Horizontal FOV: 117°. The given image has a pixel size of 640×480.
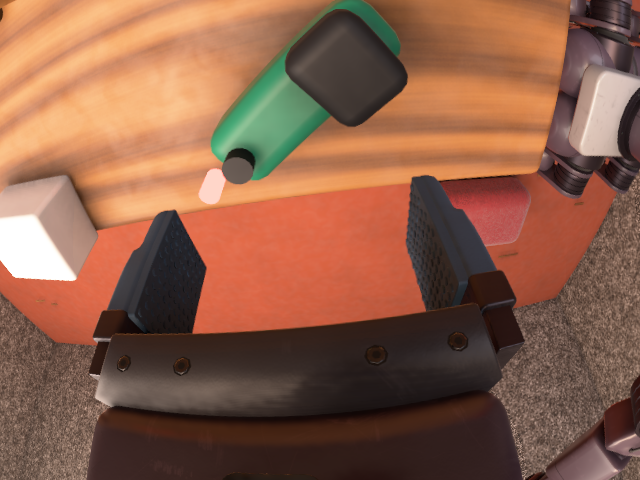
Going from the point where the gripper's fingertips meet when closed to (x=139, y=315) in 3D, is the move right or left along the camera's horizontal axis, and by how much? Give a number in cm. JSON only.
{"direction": "left", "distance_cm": 4.7}

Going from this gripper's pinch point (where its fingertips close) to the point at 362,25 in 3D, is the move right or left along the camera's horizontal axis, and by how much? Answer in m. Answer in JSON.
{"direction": "right", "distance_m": 0.029}

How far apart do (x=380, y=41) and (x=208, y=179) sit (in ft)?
0.501

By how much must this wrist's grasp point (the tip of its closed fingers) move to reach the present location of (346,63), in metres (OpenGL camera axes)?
(0.022, 0.072, 0.007)

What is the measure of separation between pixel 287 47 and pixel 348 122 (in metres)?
0.066

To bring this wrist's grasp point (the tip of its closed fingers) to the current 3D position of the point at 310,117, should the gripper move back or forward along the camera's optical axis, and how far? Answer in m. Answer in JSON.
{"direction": "forward", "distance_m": 0.047}

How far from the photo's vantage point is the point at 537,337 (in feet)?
6.001

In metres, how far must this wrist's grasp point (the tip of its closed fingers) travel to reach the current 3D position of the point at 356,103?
0.065

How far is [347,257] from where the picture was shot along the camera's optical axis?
1516 millimetres

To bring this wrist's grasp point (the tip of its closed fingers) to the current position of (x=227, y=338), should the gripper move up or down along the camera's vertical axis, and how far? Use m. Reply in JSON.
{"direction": "down", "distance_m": 0.028}

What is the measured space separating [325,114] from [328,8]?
0.065 meters

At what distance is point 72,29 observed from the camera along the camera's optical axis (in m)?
0.151

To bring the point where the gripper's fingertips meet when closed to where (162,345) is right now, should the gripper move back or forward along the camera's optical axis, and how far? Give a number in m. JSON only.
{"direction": "back", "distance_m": 0.064}

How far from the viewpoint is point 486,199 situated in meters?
1.096

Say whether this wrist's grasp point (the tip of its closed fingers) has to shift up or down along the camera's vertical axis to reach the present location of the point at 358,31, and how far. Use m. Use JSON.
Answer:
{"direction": "up", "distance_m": 0.084}

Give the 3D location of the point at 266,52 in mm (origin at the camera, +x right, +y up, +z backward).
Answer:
(-38, 133, -193)

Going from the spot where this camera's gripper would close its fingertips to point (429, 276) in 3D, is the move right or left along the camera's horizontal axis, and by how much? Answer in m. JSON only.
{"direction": "right", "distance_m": 0.049}

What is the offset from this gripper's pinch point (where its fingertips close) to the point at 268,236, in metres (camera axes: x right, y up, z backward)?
(-0.220, 0.010, -1.261)

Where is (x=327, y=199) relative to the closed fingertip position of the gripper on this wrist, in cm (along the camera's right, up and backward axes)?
(4.0, 15.8, -113.3)

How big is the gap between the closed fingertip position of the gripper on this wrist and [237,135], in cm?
8.8
